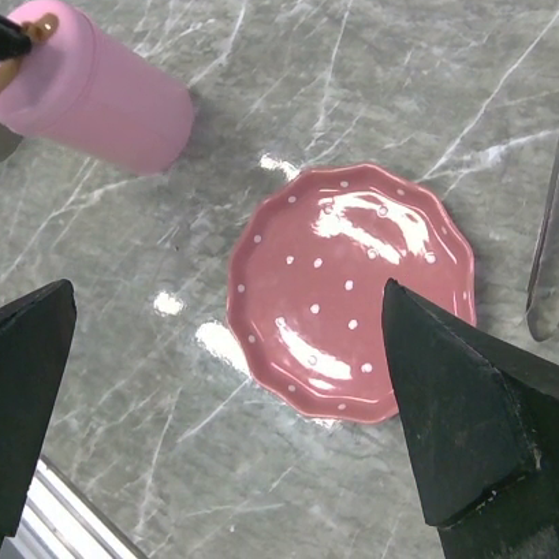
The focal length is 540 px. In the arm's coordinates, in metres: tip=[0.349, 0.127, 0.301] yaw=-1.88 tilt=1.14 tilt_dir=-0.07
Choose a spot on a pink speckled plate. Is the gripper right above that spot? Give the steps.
Pink speckled plate: pixel (317, 254)
Going straight down, the gripper lands at: (421, 323)
Gap right in the picture ≈ -0.076 m
Gap up in the picture ≈ 0.055 m
Picture right, in the arm's axes = (cos(yaw), sin(yaw)) = (cos(-1.88), sin(-1.88)) = (-0.304, -0.953)
Picture up, in the arm's axes = (-sin(yaw), cos(yaw)) = (0.953, -0.304)
Move = gap right · picture right + gap up · picture up = -0.076 · (-0.304, -0.953) + 0.055 · (0.953, -0.304) = (0.076, 0.056) m
Goal = tip + move = (0.349, 0.127) + (0.076, 0.056) = (0.425, 0.183) m
Length of the move = √(0.076² + 0.056²) = 0.094 m
Lined up (within 0.02 m)? 0.094 ≥ 0.02, so no
